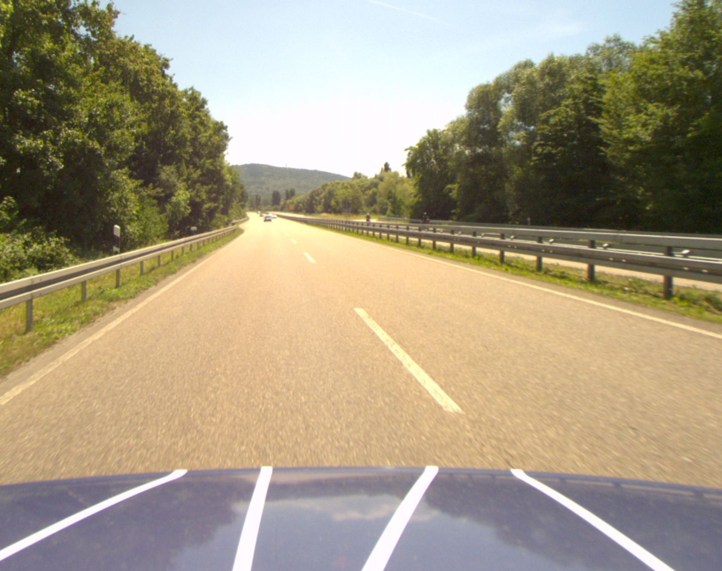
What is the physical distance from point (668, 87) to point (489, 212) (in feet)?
77.0

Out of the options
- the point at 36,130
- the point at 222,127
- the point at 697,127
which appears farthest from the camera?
the point at 222,127

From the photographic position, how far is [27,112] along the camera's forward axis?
1139cm

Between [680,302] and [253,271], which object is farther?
[253,271]

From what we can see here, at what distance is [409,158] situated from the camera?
241 ft

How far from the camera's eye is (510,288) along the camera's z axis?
36.6 feet

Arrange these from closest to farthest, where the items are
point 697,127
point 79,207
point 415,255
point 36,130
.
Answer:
point 36,130
point 79,207
point 415,255
point 697,127

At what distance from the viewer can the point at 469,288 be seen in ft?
36.7

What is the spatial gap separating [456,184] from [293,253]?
4571cm

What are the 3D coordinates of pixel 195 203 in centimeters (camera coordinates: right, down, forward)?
(-1071, -516, 2938)

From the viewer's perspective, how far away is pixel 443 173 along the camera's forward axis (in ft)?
227

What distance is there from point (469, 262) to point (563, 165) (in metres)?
26.6

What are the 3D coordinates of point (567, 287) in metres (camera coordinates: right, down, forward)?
(4.23, -0.03, 11.62)

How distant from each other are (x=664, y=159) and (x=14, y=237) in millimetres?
30706

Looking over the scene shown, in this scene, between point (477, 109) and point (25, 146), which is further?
point (477, 109)

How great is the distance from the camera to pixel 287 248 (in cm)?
2408

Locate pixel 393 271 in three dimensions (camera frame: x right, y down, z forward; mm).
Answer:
(775, -455, 14570)

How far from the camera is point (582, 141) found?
39.9 meters

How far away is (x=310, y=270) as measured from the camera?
48.1 feet

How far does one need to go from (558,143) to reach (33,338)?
40.5 meters

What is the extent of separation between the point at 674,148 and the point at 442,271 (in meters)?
21.6

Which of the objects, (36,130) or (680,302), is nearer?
(680,302)

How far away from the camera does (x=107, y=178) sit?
14.4 metres
